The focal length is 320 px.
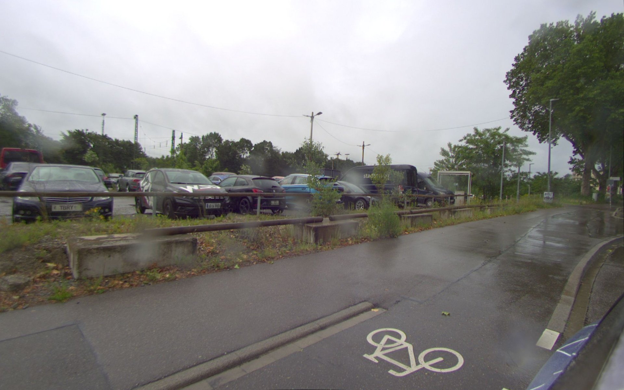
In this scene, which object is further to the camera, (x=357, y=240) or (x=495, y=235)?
(x=495, y=235)

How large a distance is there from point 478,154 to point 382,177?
16892 millimetres

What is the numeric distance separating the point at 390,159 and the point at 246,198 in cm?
637

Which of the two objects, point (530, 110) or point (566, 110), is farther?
point (530, 110)

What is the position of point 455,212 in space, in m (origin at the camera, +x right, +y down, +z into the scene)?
(5.82, 0.81, 12.69)

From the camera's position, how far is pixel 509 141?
26.6 m

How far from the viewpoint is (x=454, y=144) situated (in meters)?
27.1

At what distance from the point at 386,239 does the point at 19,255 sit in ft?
22.4

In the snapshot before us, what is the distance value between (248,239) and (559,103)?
45.5 meters

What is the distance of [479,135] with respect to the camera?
2810 cm

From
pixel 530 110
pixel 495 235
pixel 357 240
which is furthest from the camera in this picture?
pixel 530 110

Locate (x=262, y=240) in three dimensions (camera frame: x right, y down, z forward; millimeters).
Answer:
(-913, 934, 6429)

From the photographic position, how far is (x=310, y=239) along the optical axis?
709cm

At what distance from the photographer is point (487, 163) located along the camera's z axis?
28.0 m

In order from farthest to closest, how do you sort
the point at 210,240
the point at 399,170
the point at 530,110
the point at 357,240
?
the point at 530,110
the point at 399,170
the point at 357,240
the point at 210,240

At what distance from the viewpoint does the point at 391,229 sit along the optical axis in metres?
8.35

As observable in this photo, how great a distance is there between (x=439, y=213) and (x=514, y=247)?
15.2ft

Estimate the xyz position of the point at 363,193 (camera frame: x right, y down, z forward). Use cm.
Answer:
(228, 10, 1319)

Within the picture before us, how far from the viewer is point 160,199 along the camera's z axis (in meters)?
9.18

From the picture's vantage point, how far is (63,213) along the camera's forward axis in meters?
6.73

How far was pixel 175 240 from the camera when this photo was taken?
4.89m

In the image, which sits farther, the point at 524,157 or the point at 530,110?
the point at 530,110

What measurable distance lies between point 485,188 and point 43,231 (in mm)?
30831
